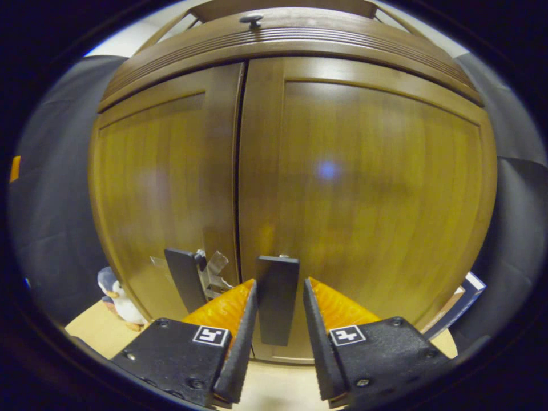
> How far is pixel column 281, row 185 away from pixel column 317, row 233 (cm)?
Best guess: 5.1 cm.
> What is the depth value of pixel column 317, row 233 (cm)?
That's 14.1 cm.
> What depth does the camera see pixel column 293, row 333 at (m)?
I'd say 0.177 m.
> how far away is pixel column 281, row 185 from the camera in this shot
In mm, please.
136 mm, roughly.
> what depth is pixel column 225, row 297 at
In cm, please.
Roughly 10.8 cm.
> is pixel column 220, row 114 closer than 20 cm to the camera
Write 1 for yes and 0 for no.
1
